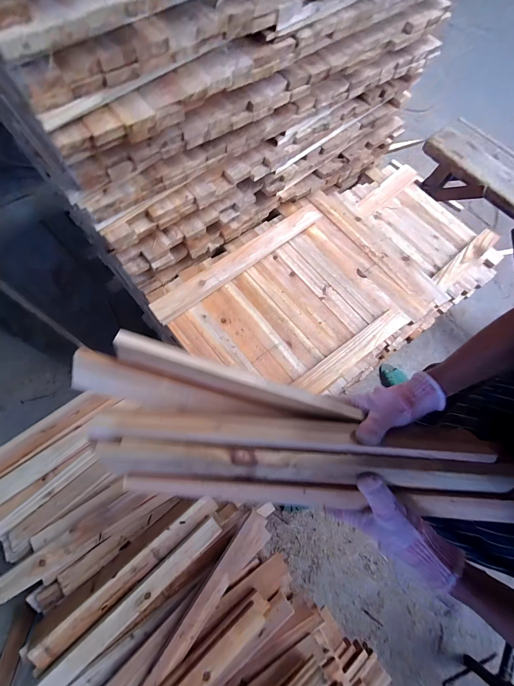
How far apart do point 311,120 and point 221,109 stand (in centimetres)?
27.4

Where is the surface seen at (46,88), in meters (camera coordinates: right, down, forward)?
(-0.276, -0.328, 0.375)

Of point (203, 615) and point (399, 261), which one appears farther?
point (399, 261)

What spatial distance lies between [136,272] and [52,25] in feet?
1.210

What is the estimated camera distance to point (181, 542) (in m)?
0.645

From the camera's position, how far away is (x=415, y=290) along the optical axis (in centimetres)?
81.3

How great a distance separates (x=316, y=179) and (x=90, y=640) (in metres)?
1.294

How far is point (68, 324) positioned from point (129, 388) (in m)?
0.997

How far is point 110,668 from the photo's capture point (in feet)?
1.839

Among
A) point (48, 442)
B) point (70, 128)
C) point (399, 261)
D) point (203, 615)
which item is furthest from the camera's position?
point (399, 261)

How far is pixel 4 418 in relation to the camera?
93.9cm

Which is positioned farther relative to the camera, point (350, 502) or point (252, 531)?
point (252, 531)

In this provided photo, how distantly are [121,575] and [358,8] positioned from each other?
1304mm

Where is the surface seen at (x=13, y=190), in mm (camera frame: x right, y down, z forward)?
(-1157, -709, 1312)

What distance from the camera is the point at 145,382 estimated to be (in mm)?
375

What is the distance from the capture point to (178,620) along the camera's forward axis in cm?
60.7

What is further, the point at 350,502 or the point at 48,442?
the point at 48,442

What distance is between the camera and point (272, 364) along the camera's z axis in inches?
26.82

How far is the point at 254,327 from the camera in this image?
716 mm

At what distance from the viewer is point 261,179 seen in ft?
2.418

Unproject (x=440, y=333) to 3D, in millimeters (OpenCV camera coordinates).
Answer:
(834, -31, 1351)

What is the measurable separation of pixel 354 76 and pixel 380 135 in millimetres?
276

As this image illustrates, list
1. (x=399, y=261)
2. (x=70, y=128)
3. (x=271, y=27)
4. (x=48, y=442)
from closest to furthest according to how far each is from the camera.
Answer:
(x=70, y=128)
(x=271, y=27)
(x=48, y=442)
(x=399, y=261)
